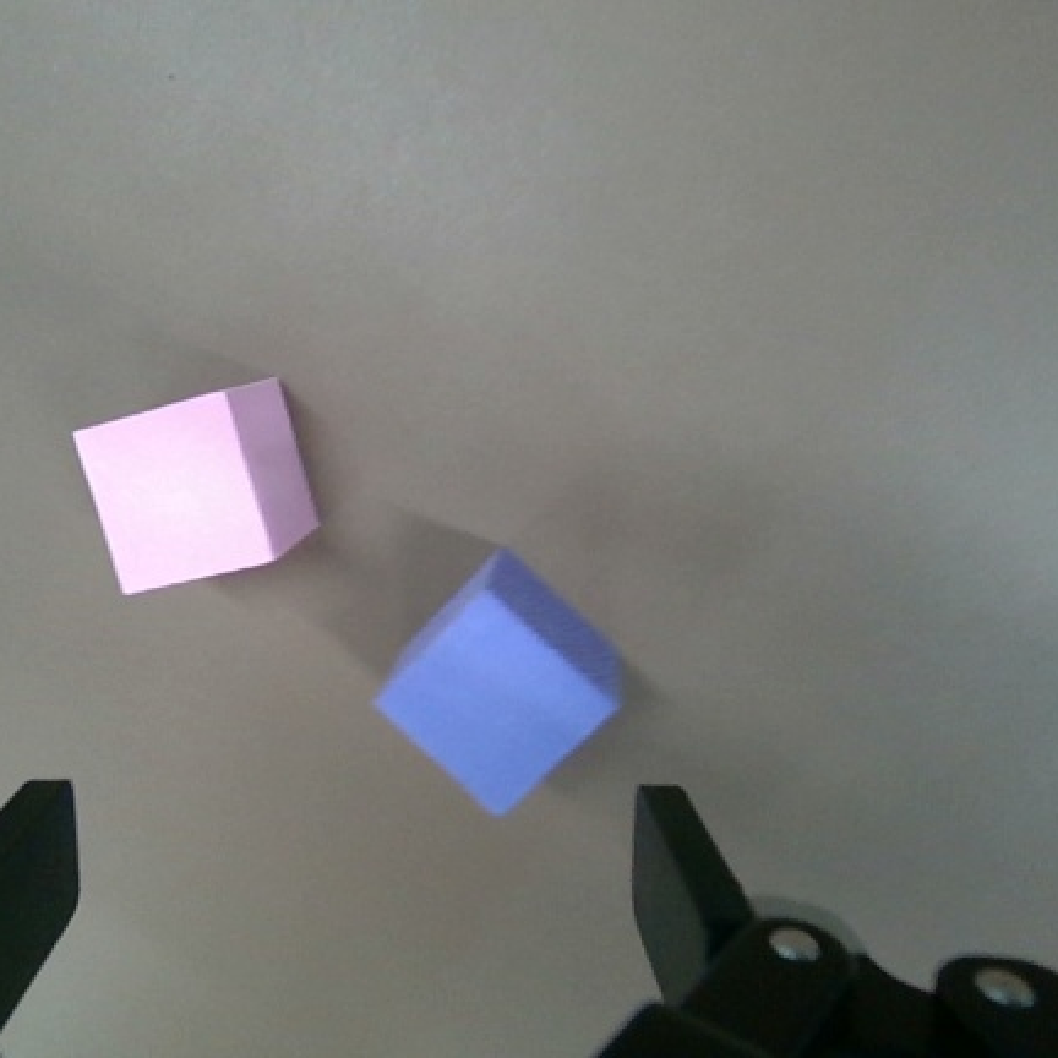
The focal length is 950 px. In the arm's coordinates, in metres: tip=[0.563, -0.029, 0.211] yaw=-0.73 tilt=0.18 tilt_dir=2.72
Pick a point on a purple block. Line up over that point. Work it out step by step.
Purple block: pixel (508, 679)
Going straight down, the gripper lands at: (470, 583)
Gap right in the image: about 0.014 m
Gap up in the image: about -0.028 m
Image right, in the arm's axes = (cos(yaw), sin(yaw)) = (cos(-0.73), sin(-0.73)) = (0.745, -0.667)
Image up, in the arm's axes = (-sin(yaw), cos(yaw)) = (0.667, 0.745)
Move = gap right * image right + gap up * image up = 0.014 * (0.745, -0.667) + (-0.028) * (0.667, 0.745) = (-0.008, -0.030) m
Target = tip + move = (0.563, -0.029) + (-0.008, -0.030) = (0.555, -0.059) m
Distance to move = sqrt((-0.008)^2 + (-0.030)^2) = 0.031 m
Lined up before moving (within 0.02 m)? 0.031 >= 0.02, so no
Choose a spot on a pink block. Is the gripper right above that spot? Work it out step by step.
Pink block: pixel (197, 481)
Going straight down, the gripper lands at: (470, 583)
Gap right in the image: about -0.092 m
Gap up in the image: about 0.040 m
Image right, in the arm's axes = (cos(yaw), sin(yaw)) = (cos(-0.73), sin(-0.73)) = (0.745, -0.667)
Image up, in the arm's axes = (-sin(yaw), cos(yaw)) = (0.667, 0.745)
Move = gap right * image right + gap up * image up = -0.092 * (0.745, -0.667) + 0.040 * (0.667, 0.745) = (-0.042, 0.091) m
Target = tip + move = (0.563, -0.029) + (-0.042, 0.091) = (0.521, 0.062) m
Distance to move = sqrt((-0.042)^2 + 0.091^2) = 0.100 m
Lined up (within 0.02 m)? 0.100 >= 0.02, so no
